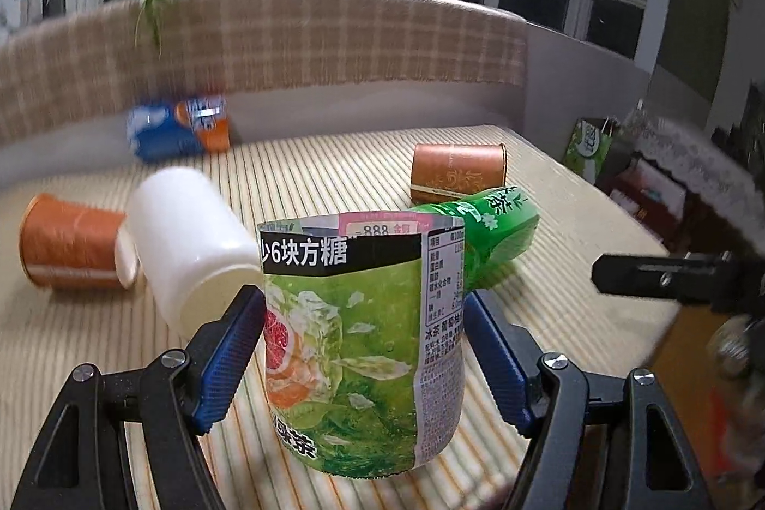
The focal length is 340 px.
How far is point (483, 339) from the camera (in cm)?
9.5
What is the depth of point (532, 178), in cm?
39.9
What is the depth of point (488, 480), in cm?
12.3
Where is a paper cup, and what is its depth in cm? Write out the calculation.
Pixel: (446, 172)
Opposite edges: (411, 174), (505, 174)
Apparent size = 505 − 411 = 94 px
Physical size ≈ 8.5 cm
Depth = focal length × physical size ÷ apparent size = 340 × 8.5 ÷ 94 = 30.7 cm
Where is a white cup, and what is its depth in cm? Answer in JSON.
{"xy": [197, 252], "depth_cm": 15.0}
